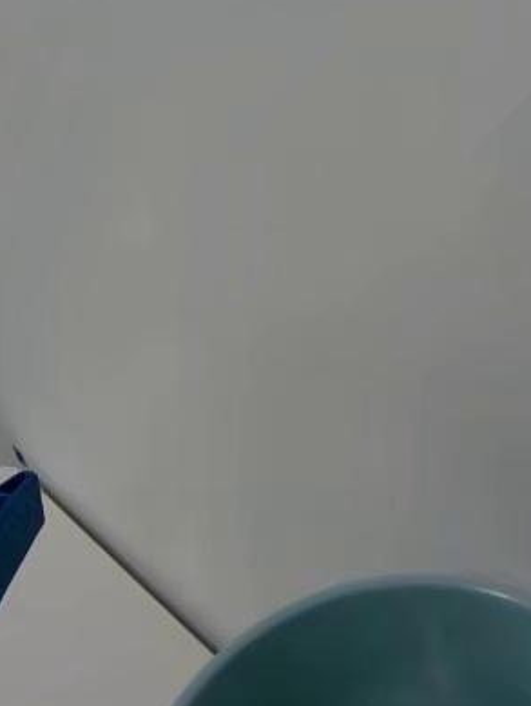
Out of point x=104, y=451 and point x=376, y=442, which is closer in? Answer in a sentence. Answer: Point x=376, y=442 is nearer.
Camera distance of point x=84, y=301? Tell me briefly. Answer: Roughly 450 mm.
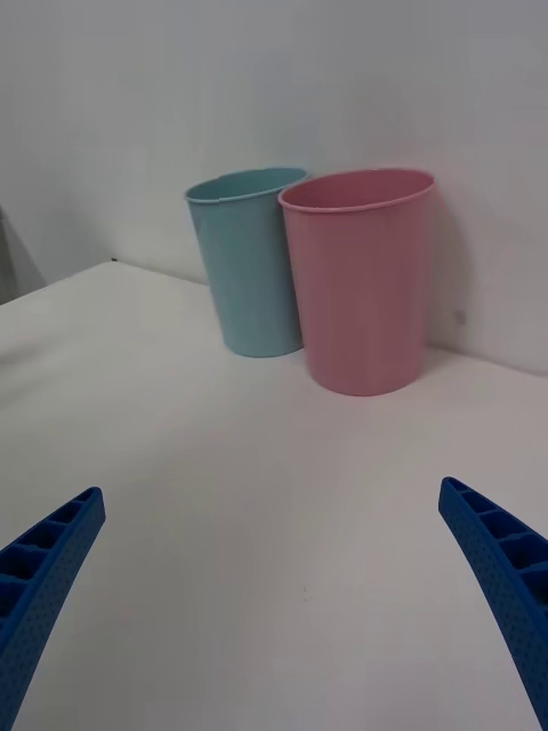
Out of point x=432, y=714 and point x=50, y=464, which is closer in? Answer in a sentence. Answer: Point x=432, y=714 is nearer.
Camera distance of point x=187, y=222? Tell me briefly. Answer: Roughly 837 mm.
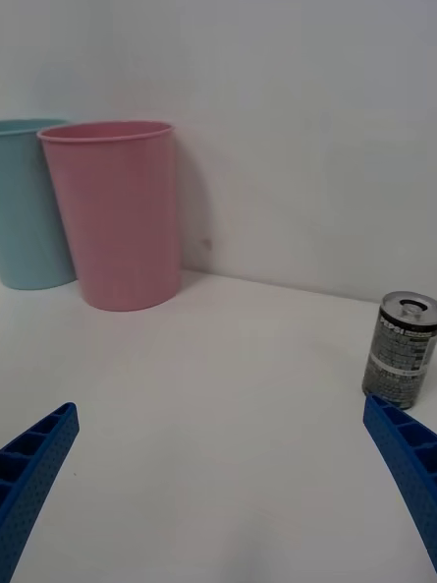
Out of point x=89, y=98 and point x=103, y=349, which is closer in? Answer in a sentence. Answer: Point x=103, y=349 is nearer.
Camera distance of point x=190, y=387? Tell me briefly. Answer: Roughly 397 mm.
